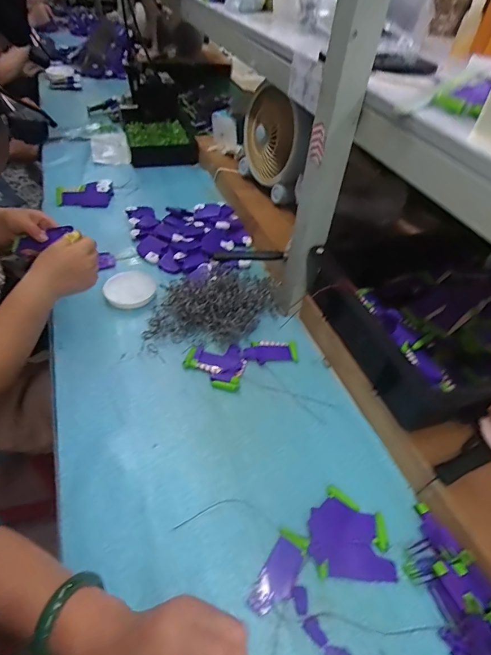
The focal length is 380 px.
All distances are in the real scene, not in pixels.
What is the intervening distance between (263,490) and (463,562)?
0.234m

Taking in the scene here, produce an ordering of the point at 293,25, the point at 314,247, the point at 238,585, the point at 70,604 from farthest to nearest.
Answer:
1. the point at 293,25
2. the point at 314,247
3. the point at 238,585
4. the point at 70,604

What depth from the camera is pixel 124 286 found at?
28.41 inches

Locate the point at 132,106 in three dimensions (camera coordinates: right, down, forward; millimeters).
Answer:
(-354, -688, 1226)

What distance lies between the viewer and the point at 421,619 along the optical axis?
387 mm

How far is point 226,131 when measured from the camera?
1.051 metres

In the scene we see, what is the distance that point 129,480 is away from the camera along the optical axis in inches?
18.64

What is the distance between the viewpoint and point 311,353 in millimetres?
644

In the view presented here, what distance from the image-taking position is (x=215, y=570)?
16.13 inches

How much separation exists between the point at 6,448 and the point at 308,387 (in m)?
0.560

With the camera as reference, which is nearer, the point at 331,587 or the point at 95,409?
the point at 331,587

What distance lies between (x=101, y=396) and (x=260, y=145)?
628mm

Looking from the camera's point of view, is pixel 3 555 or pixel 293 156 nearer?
pixel 3 555

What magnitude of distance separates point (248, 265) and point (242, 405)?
33.4cm

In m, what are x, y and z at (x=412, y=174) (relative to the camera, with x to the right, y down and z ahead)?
(0.287, -0.261, 0.666)

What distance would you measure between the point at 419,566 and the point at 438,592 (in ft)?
0.094

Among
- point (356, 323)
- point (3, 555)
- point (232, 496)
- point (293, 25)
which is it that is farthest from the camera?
point (293, 25)

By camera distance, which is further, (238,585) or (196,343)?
(196,343)

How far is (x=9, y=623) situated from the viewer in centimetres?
33.0

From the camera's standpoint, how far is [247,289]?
68.5cm

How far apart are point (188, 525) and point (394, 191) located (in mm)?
654

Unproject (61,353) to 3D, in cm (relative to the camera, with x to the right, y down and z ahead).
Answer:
(-30.1, 4.3, 62.1)

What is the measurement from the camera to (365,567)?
41.6 centimetres
